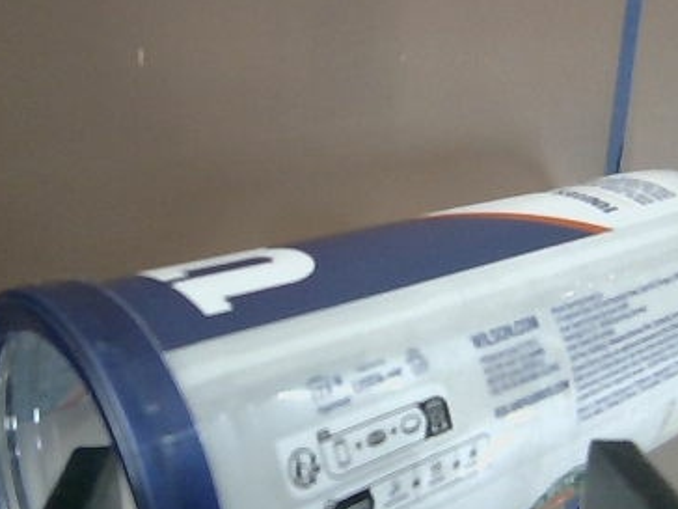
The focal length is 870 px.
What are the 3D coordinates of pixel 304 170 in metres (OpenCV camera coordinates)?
(-0.009, -0.021, 0.214)

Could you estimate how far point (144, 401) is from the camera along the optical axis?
0.390 feet

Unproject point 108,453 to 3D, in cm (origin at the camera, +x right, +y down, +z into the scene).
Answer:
(-3.7, 3.2, 13.9)

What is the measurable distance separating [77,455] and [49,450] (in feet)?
0.073

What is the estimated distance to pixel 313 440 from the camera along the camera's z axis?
0.131 m

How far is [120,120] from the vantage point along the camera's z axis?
17.8 centimetres

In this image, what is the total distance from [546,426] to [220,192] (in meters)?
0.087

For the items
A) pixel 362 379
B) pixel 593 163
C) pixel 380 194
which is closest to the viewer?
pixel 362 379

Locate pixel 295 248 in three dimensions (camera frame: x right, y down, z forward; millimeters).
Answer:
(-8, -1, 167)

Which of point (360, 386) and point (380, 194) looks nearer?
point (360, 386)

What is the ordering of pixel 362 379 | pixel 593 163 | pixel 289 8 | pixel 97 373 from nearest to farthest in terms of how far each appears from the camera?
1. pixel 97 373
2. pixel 362 379
3. pixel 289 8
4. pixel 593 163

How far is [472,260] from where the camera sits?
175 mm

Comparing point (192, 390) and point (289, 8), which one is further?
point (289, 8)

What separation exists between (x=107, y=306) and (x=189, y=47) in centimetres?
7.6

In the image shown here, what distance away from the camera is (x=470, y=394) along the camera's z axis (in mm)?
154

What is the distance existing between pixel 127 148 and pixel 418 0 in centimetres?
9.1

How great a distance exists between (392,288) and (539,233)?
1.93 inches

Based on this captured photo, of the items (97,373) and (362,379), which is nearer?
(97,373)

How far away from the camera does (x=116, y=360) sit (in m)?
0.122

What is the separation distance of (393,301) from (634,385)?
0.213ft

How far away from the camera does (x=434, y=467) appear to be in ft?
0.481

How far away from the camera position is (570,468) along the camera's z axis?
17.9 centimetres

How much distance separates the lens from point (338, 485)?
0.434 feet
